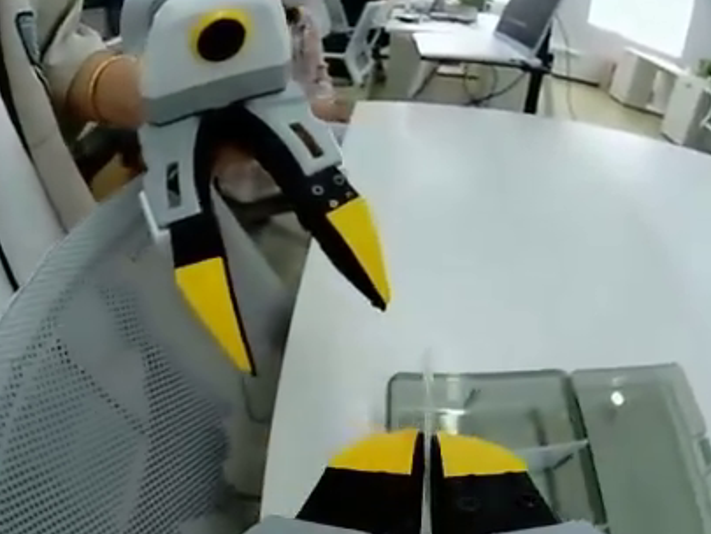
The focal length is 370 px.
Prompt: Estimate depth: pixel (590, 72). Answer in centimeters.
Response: 354.9 centimeters

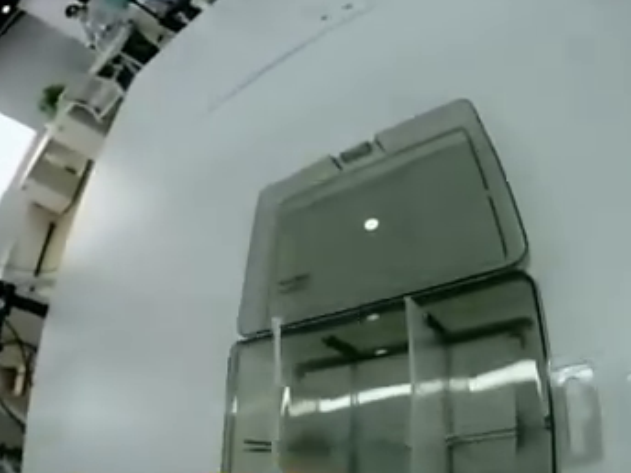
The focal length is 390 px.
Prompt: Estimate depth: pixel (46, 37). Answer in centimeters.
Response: 432.4 centimeters

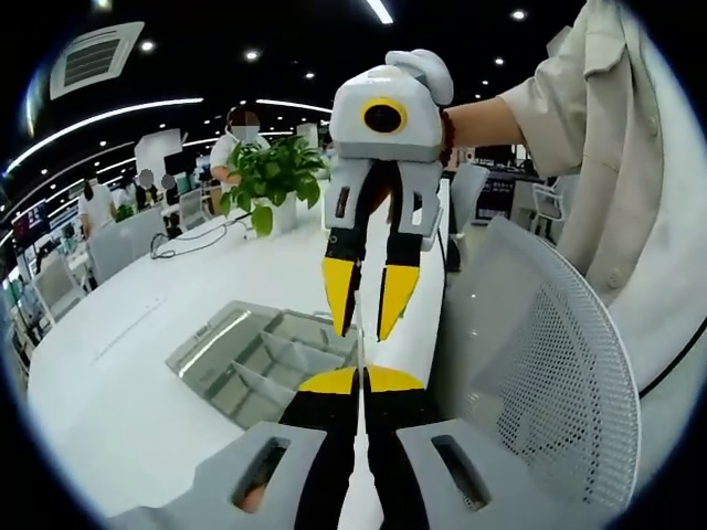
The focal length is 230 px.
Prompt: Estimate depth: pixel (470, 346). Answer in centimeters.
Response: 23.4 centimeters

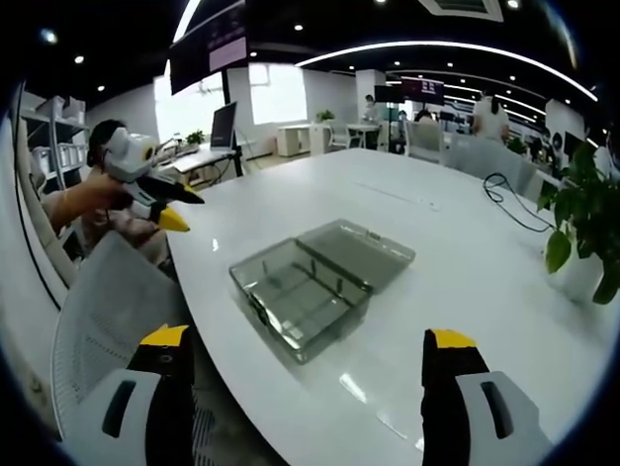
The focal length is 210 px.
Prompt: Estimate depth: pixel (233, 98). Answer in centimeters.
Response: 390.8 centimeters

